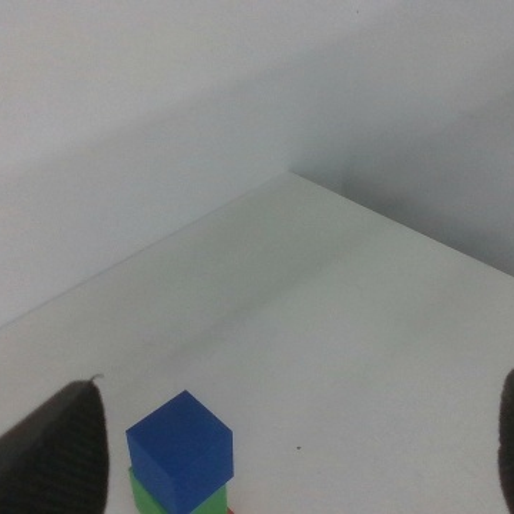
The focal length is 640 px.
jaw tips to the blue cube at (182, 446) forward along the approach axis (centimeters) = 24.7
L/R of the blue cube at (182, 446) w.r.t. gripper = left
